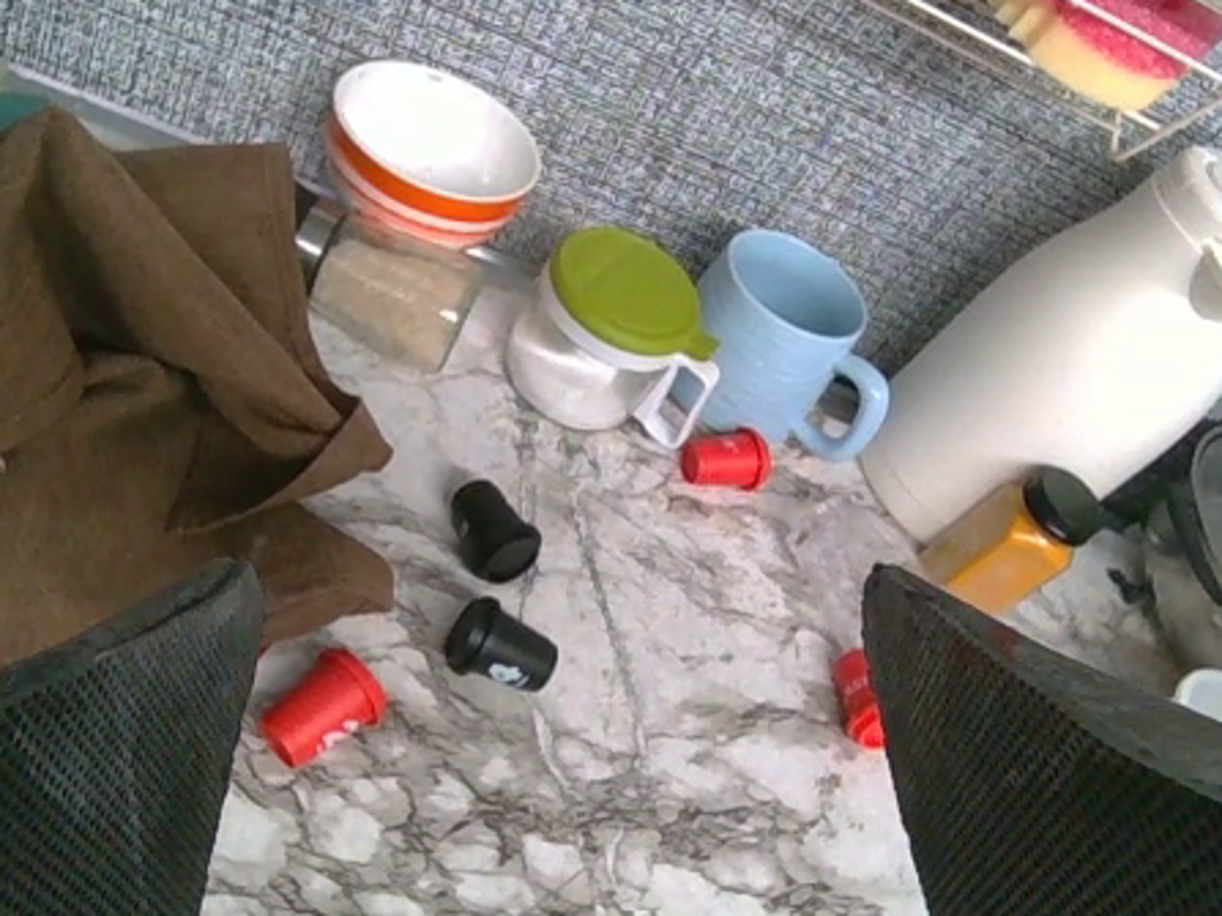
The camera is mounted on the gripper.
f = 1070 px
To place the red coffee capsule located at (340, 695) at the brown cloth located at (86, 403), the robot would have to move it horizontally to the left in the image.
Toward the red coffee capsule, the brown cloth located at (86, 403) must move in the image in this vertical direction: down.
